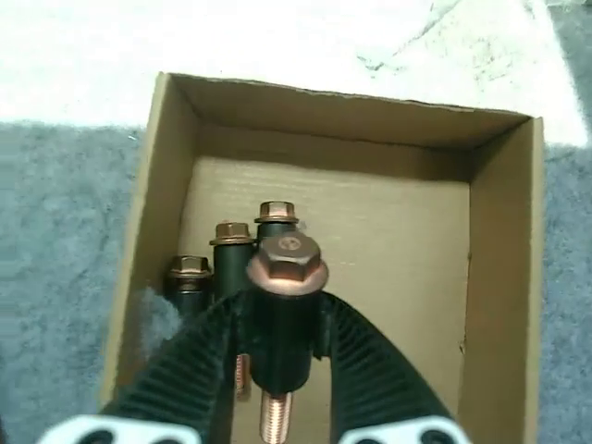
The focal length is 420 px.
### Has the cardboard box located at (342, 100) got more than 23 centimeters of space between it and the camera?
Nope

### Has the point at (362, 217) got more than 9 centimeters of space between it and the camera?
Yep

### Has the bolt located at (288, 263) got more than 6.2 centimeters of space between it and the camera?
Yep

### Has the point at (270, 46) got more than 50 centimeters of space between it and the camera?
Nope

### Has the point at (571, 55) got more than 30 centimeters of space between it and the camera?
Nope

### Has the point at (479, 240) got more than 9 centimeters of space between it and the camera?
Yep

